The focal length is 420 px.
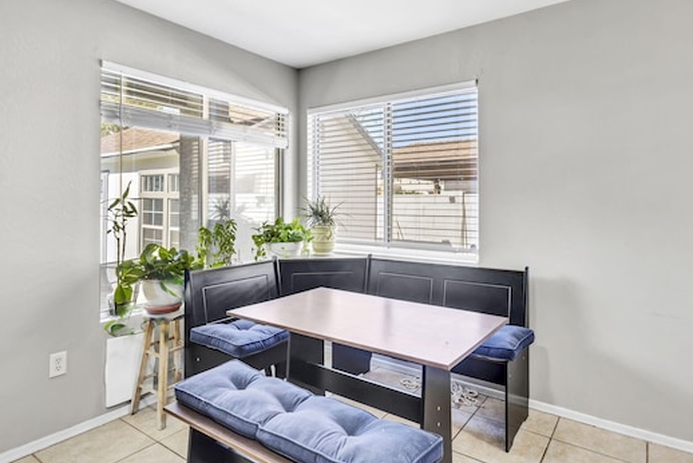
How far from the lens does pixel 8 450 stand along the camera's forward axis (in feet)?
7.19

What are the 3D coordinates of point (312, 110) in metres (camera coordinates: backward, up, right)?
(-3.72, 1.08, -0.30)

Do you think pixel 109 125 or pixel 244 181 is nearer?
pixel 109 125

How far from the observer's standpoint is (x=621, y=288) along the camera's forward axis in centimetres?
237

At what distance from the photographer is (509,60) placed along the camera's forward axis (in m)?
2.68

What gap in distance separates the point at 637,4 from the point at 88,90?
3.13 m

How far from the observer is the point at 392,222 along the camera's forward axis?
338 cm

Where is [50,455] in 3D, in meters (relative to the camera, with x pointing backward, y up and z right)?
(-2.24, -1.15, -1.52)

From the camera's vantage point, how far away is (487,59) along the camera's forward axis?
2.77 m

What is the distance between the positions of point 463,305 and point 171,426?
190 centimetres

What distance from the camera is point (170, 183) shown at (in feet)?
9.67

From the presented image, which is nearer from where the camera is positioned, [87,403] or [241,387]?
[241,387]

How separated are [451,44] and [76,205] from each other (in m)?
2.60

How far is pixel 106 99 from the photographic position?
251 cm

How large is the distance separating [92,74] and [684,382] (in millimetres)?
3684

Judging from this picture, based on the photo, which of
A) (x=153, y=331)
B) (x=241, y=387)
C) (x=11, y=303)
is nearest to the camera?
(x=241, y=387)

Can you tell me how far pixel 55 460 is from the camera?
219 cm

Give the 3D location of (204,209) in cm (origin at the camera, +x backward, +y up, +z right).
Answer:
(-318, 17, -107)

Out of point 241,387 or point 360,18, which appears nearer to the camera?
point 241,387

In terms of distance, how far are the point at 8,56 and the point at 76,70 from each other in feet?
0.99

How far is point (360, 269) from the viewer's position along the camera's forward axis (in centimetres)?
317

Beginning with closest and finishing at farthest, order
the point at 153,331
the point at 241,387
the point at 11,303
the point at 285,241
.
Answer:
the point at 241,387 → the point at 11,303 → the point at 153,331 → the point at 285,241

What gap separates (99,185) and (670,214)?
3.20 metres
